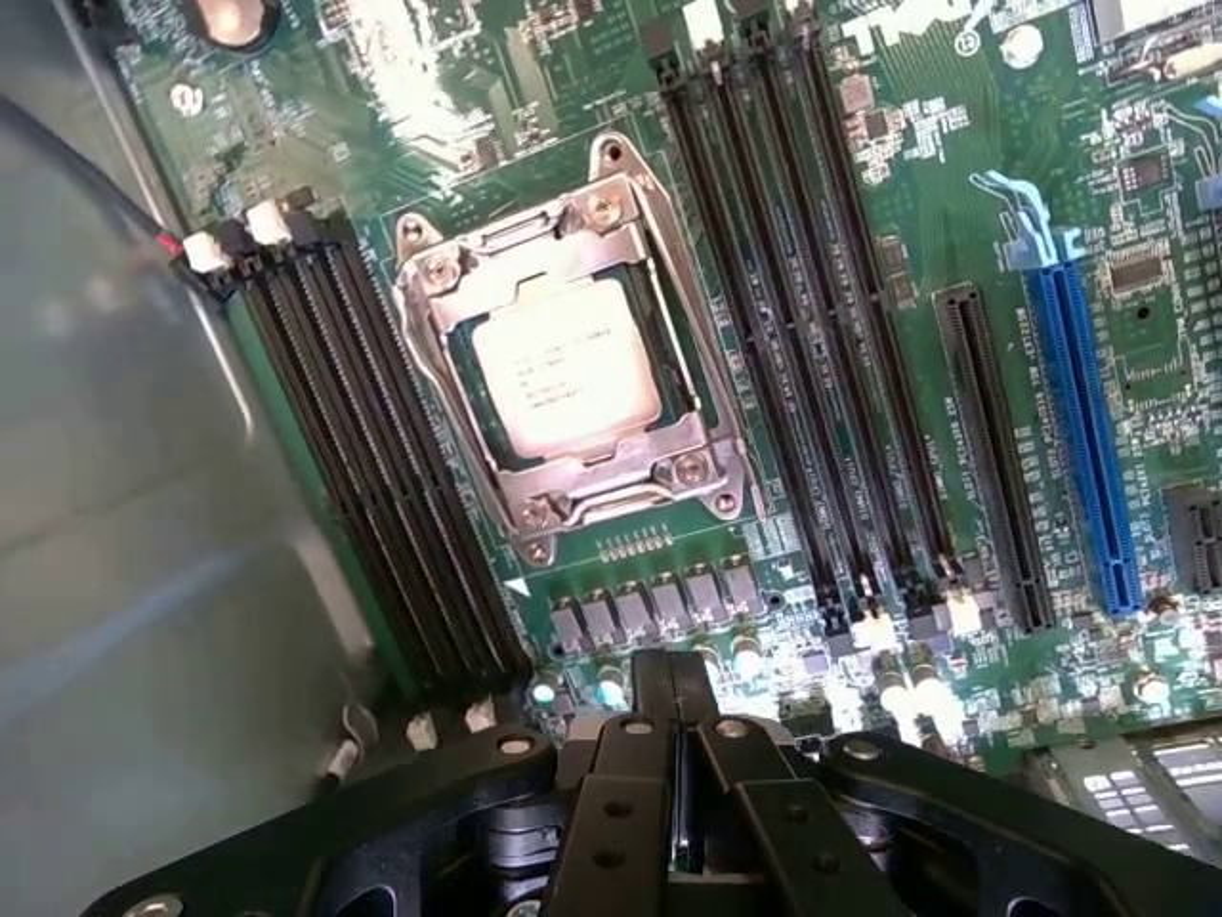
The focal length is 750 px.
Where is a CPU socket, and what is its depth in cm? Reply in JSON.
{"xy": [562, 333], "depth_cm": 19.2}
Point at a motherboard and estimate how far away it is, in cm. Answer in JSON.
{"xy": [774, 339], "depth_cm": 18.7}
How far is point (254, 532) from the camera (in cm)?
20.7
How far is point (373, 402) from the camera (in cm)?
20.9
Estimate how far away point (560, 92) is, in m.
0.18
